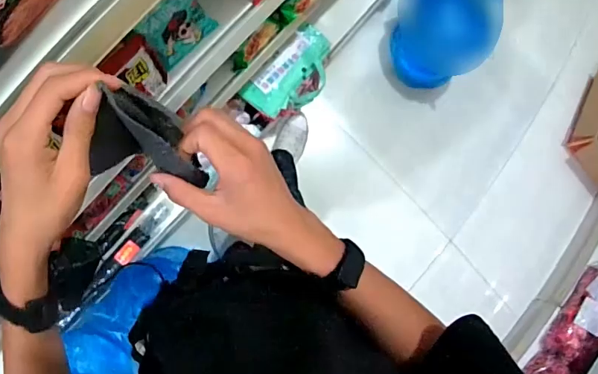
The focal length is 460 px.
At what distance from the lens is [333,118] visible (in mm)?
1456

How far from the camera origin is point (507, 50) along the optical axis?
1.426 m

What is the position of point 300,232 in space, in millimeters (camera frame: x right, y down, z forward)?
(2, 39, 391)

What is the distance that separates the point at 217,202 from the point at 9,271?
0.570 feet

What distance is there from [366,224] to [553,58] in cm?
93.0

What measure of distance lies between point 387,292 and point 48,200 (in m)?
0.296

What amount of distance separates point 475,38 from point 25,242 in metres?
1.202

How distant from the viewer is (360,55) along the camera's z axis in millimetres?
1407

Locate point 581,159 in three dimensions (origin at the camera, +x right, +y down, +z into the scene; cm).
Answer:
(98.1, -6.1, 133.8)

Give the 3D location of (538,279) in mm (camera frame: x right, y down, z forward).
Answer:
(817, 319, 1361)

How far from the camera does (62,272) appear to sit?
0.332 meters

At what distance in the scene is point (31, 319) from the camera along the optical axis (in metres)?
0.298

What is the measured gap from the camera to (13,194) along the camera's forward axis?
25.0cm

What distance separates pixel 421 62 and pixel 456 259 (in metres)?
0.604

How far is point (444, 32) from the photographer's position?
118.8 cm

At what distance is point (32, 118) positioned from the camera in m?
0.237

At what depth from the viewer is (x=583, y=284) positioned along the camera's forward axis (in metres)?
1.197
